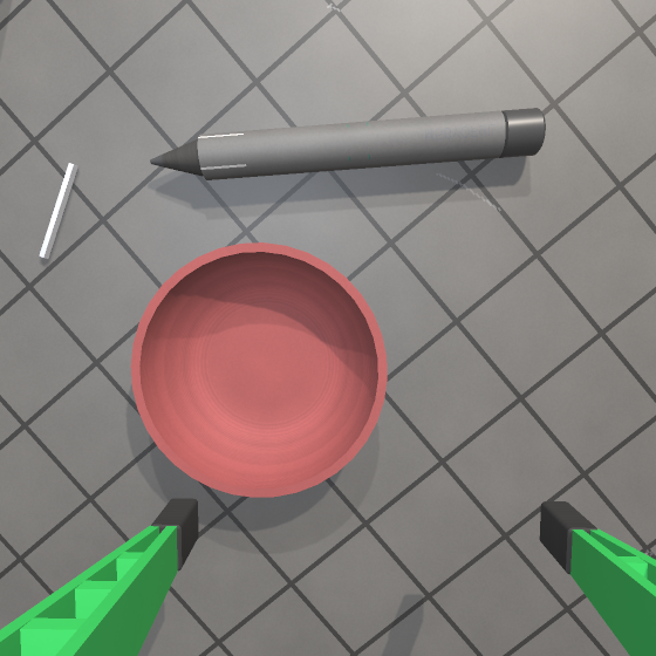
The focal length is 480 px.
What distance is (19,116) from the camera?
179 mm

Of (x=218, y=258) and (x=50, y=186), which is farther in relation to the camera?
(x=50, y=186)

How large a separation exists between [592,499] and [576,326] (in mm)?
67

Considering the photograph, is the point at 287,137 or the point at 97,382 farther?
the point at 97,382

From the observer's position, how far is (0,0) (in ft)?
0.578

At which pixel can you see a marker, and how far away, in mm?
(360, 144), 162 mm

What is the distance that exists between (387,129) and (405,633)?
0.625 feet

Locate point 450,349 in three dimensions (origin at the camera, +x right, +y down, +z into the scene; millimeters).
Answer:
(46, 8, 182)

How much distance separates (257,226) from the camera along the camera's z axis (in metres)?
0.180

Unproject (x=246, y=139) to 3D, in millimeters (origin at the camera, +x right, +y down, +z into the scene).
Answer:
(-28, -64, 163)

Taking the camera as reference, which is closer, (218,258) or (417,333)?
(218,258)

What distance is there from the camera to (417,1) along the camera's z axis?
0.173 meters

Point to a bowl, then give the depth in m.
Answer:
(259,369), 0.180 m

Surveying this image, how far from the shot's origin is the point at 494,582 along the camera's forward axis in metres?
0.188

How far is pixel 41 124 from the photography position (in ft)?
0.588

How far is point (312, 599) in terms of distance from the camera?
0.190 meters

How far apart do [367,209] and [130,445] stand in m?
0.129

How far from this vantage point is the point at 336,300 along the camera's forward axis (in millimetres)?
168

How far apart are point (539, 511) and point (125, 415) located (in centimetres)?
16.5
